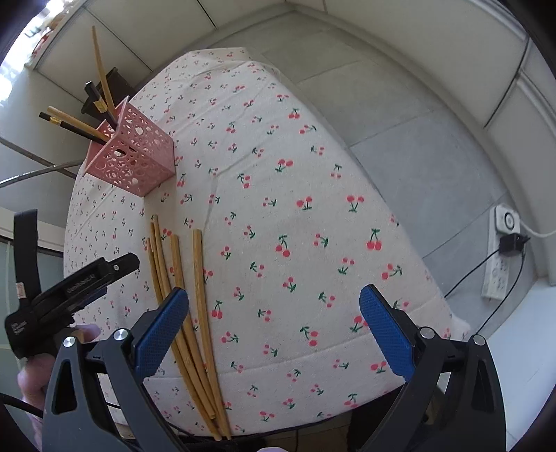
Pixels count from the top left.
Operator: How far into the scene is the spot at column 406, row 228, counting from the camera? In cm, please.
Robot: 38.2 cm
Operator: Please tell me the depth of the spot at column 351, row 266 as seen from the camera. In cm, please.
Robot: 15.9 cm
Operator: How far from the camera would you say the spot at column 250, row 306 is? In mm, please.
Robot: 178 mm
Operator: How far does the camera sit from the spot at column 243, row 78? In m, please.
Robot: 0.252 m
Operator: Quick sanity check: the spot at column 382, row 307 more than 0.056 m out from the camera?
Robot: yes
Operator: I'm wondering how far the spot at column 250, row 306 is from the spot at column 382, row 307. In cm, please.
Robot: 12.1 cm
